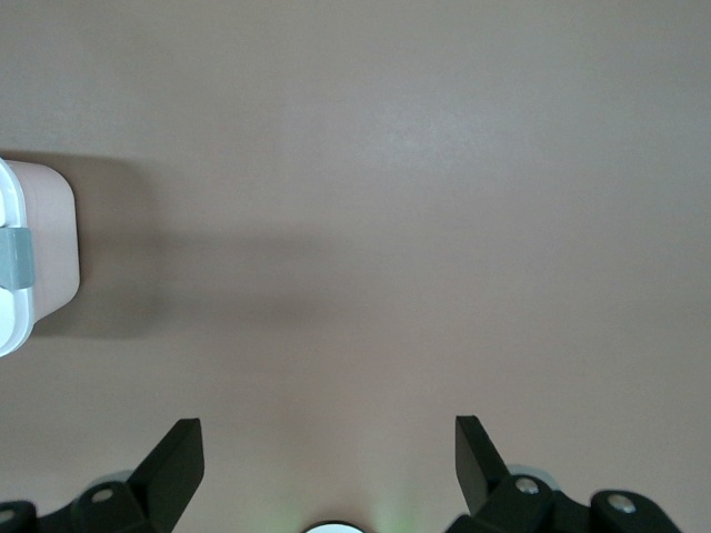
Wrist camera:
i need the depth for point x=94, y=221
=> Somewhere near 57.9cm.
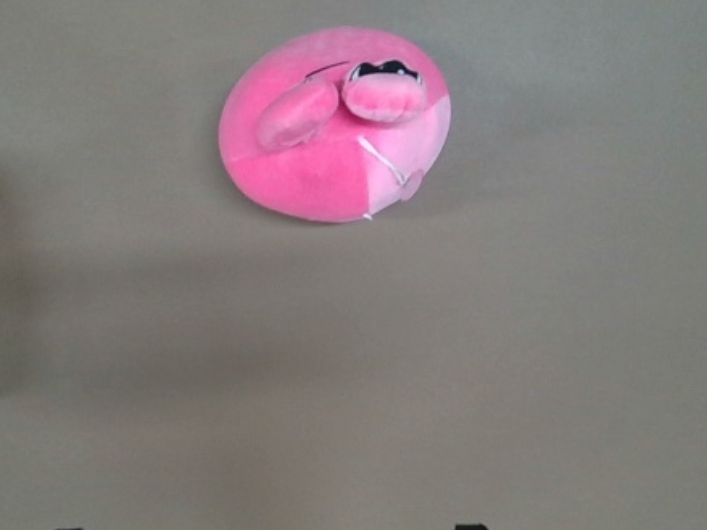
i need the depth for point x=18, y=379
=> Somewhere near 62.5cm.
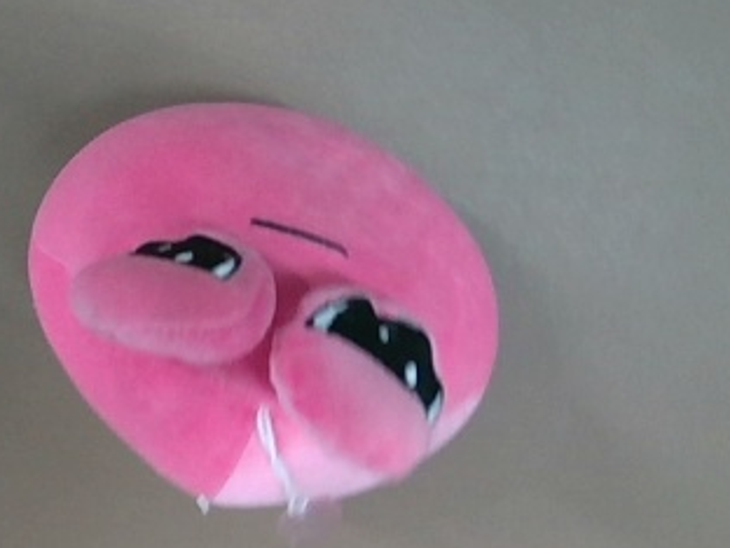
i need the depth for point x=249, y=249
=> Somewhere near 27.6cm.
